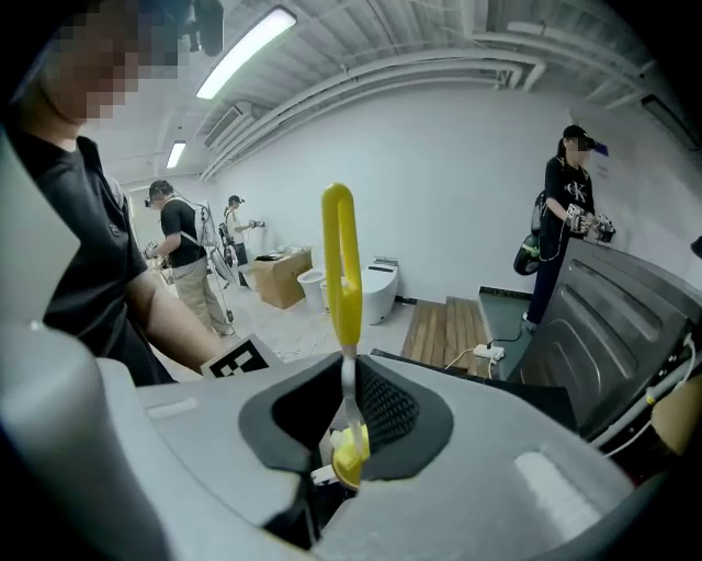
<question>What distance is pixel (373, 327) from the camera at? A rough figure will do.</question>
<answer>170 cm</answer>
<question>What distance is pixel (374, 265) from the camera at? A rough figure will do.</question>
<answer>192 cm</answer>
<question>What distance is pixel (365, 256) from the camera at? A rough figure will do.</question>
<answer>210 cm</answer>
